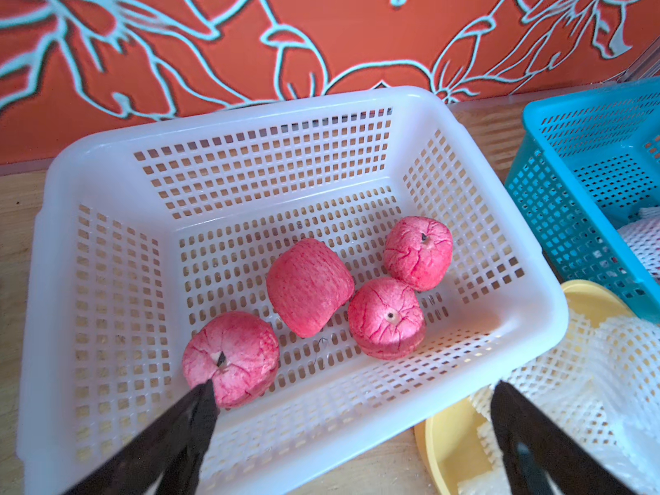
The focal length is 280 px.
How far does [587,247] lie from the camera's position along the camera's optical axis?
27.2 centimetres

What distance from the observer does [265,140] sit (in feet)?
0.92

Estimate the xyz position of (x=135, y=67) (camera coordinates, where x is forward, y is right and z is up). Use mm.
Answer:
(308, -204, 178)

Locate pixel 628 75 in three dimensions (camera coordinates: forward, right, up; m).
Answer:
(0.514, 0.624, 0.336)

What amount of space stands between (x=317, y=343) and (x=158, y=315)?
0.480 ft

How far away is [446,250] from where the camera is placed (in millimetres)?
253

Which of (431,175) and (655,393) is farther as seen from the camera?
(431,175)

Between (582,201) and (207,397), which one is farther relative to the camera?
(582,201)

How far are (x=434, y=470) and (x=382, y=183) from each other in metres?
0.28

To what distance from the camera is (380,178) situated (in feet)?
1.18

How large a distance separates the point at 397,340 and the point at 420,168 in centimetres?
19.1

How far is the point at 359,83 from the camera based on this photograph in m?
0.39

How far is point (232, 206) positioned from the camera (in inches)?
12.75

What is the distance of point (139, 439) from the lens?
0.07 metres

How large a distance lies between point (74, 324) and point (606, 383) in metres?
0.36

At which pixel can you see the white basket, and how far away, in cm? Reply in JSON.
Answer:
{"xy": [253, 115], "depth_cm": 26.0}

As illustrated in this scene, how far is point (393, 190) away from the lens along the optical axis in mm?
356

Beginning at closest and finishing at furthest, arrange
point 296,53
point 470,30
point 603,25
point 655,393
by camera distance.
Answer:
point 655,393 < point 296,53 < point 470,30 < point 603,25
